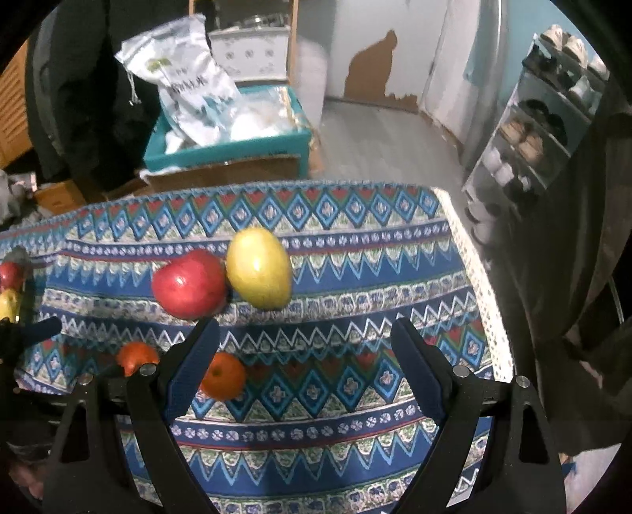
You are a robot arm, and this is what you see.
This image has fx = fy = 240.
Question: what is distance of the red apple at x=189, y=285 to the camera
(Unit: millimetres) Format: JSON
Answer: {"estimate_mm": 189}

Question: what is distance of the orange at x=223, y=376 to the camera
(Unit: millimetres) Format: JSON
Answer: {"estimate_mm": 174}

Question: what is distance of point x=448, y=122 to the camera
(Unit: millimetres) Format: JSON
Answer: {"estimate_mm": 1248}

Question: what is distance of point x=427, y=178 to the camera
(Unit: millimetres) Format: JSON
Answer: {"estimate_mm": 1001}

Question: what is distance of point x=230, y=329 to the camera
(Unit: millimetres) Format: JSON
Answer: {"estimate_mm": 235}

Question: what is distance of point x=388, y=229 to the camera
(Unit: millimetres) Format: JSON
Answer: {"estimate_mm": 301}

